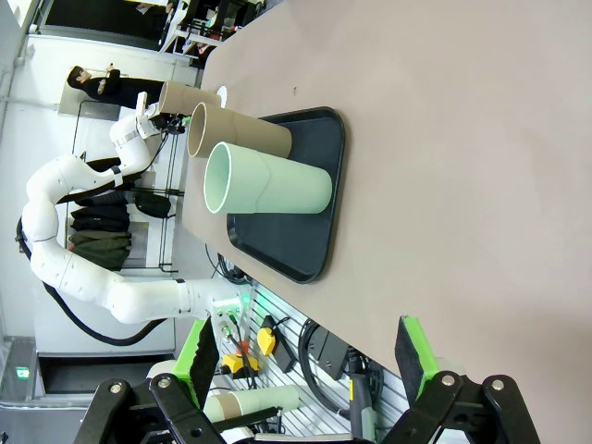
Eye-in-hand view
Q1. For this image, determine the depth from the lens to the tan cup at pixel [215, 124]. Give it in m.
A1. 0.459 m

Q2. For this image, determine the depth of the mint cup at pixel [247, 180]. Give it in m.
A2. 0.377 m

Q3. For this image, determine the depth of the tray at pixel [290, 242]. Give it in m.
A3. 0.545 m

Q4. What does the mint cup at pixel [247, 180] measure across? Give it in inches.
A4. 2.8 in

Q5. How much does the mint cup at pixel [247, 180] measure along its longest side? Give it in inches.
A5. 6.7 in

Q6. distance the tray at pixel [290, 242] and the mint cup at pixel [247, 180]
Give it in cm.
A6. 19.0 cm

